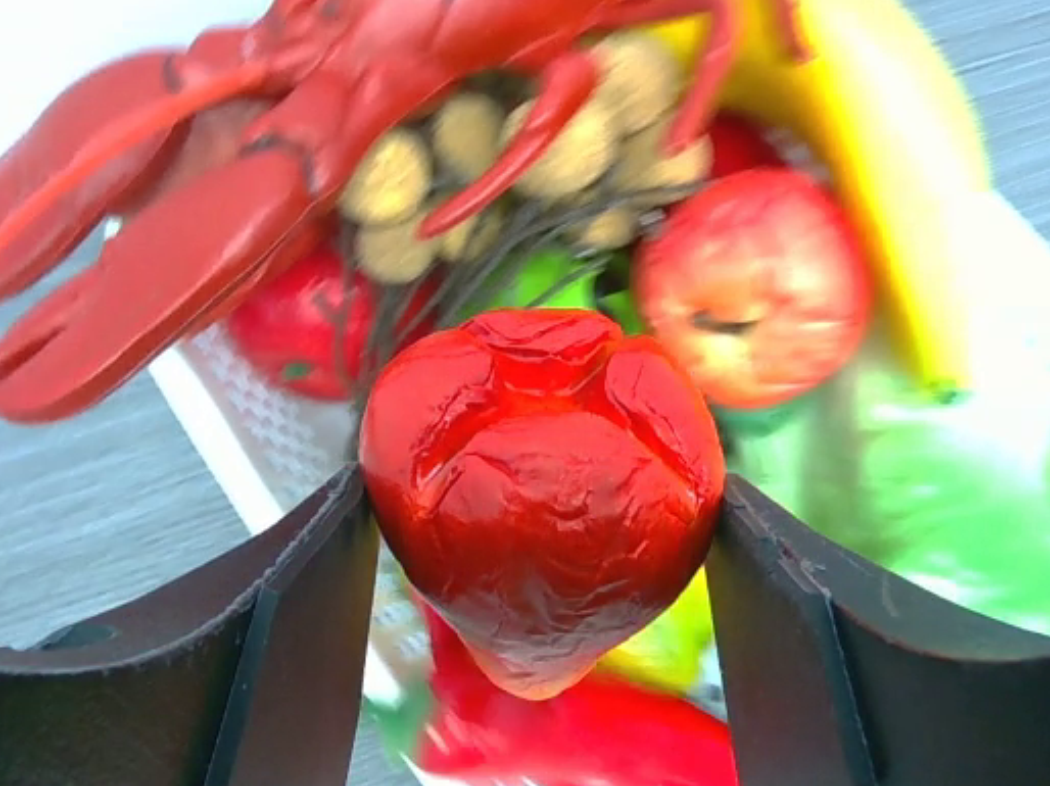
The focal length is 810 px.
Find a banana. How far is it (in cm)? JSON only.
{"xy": [912, 143], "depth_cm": 20.0}
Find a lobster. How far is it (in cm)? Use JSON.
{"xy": [278, 123], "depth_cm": 17.4}
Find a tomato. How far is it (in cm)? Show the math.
Location: (752, 286)
Opposite edges: (688, 196), (829, 377)
Span in pixels = √((829 - 688)² + (377 - 196)²) = 229 px
Real span ≈ 6.3 cm
Depth = focal length × real span / span in pixels = 810 × 6.3 / 229 = 22.3 cm
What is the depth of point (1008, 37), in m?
0.389
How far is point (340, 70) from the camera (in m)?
0.186
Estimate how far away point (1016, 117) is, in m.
0.376
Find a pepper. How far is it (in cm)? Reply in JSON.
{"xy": [534, 460], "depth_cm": 11.5}
